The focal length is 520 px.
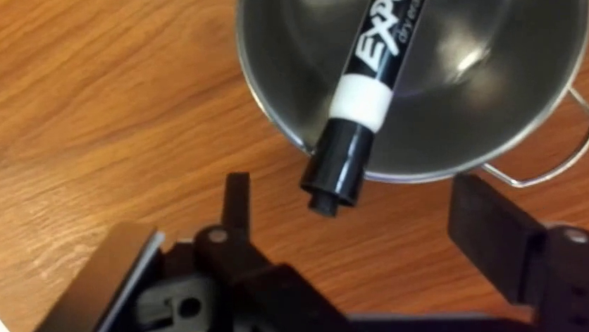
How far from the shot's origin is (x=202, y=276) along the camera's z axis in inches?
4.44

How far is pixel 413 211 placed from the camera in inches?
9.76

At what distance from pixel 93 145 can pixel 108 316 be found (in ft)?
0.610

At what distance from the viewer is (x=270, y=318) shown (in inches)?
3.49

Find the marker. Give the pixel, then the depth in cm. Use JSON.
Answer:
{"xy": [387, 27], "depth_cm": 16.0}

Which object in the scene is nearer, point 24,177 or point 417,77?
point 417,77

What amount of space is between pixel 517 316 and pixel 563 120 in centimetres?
10.1

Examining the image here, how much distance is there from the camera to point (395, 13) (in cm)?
16.1

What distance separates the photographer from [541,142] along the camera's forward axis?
227 mm

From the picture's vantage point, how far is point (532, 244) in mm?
132

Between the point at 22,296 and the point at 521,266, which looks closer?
the point at 521,266

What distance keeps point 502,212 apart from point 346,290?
14.2cm

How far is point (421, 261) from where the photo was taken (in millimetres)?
258

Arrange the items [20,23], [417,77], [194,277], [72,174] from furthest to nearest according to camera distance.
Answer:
[72,174] → [20,23] → [417,77] → [194,277]

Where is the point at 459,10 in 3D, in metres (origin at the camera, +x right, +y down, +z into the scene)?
(0.065, -0.062, 0.206)

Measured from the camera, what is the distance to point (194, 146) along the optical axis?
0.826 ft

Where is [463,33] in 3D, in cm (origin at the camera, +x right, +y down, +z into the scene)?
(6.7, -5.3, 20.9)

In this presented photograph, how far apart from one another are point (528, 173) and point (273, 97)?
0.415 ft

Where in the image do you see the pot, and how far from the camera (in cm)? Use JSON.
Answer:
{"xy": [521, 34], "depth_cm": 18.7}
